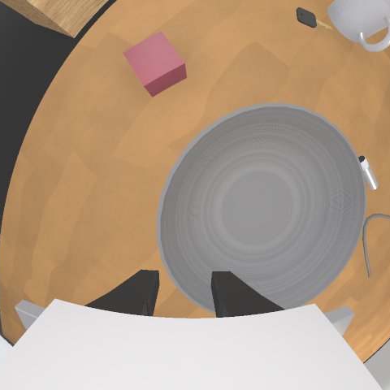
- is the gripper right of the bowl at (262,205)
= No
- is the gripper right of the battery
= No
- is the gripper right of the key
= No
